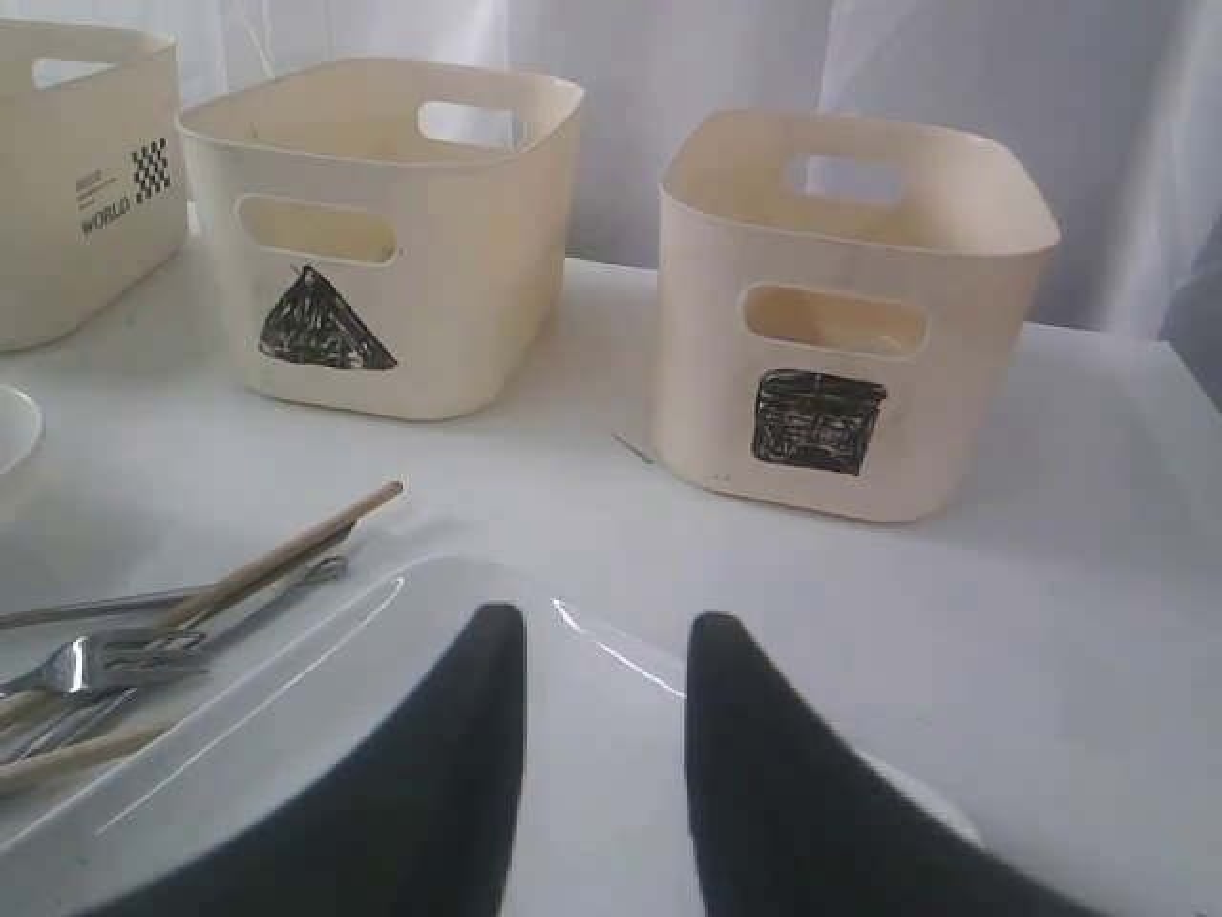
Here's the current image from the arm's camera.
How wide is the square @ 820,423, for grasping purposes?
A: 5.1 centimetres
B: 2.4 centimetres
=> A
